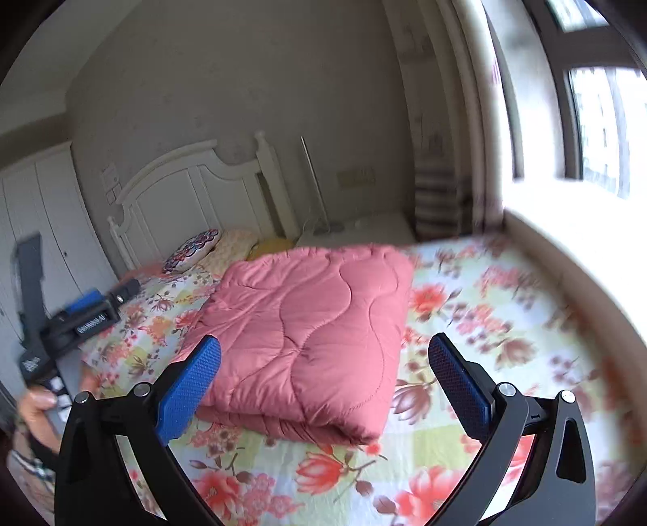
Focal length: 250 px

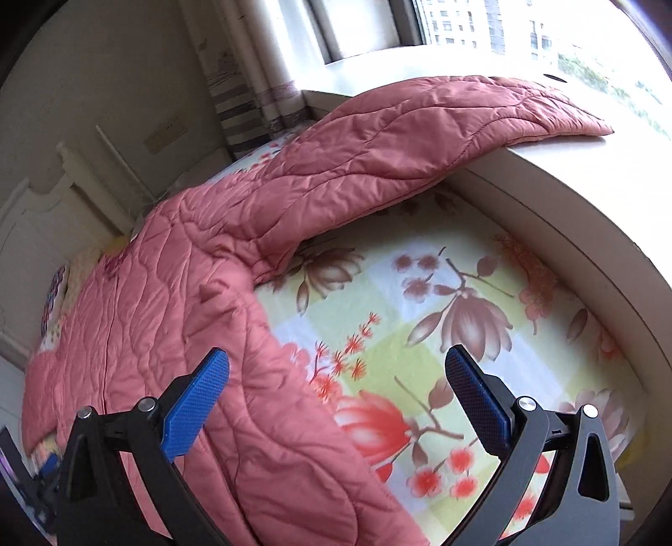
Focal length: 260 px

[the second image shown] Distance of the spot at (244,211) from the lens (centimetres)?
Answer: Approx. 19.9 cm
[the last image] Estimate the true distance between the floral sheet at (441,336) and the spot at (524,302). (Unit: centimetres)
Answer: Approx. 6.3 cm
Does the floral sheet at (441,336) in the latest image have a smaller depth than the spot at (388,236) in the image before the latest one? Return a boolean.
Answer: True
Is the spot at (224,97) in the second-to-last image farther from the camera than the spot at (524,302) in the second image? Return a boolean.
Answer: True
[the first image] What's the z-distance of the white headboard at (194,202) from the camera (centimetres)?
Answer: Approx. 125.7 cm
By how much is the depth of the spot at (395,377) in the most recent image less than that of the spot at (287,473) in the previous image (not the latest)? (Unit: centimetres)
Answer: 3.9 cm
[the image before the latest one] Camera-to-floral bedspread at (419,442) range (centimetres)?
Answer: Approx. 18.1 cm
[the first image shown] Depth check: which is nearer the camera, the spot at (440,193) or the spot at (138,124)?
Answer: The spot at (440,193)
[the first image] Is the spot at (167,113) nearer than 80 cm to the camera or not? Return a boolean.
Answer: False
